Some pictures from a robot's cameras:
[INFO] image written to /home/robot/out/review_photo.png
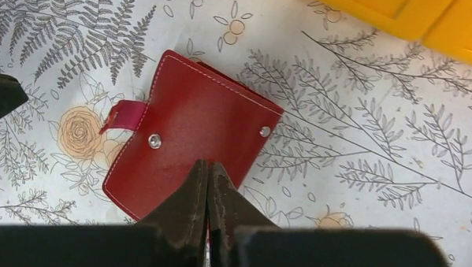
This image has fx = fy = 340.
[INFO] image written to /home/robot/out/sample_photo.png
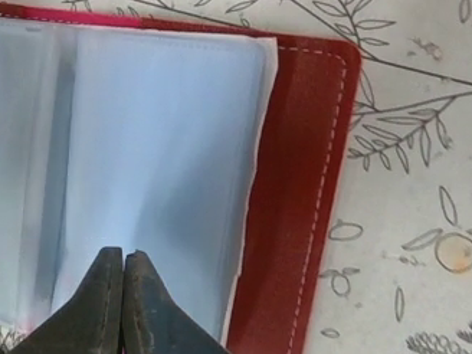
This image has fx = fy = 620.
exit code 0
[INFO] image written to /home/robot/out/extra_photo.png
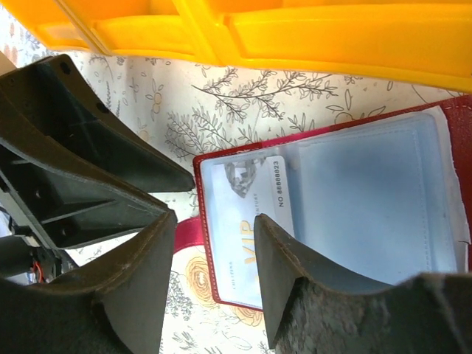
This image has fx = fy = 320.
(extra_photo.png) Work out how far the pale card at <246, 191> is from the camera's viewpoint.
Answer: 188 millimeters
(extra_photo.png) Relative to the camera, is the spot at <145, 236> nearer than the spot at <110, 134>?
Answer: yes
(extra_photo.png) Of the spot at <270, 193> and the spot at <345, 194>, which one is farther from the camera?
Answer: the spot at <270, 193>
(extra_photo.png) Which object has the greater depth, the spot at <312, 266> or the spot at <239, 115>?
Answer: the spot at <239, 115>
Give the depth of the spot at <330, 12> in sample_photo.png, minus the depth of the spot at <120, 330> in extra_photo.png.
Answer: 96 millimeters
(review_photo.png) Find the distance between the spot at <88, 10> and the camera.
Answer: 232 millimeters
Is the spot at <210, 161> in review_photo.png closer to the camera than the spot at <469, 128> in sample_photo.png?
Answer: no
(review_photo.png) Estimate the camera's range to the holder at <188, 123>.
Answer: 200 millimeters
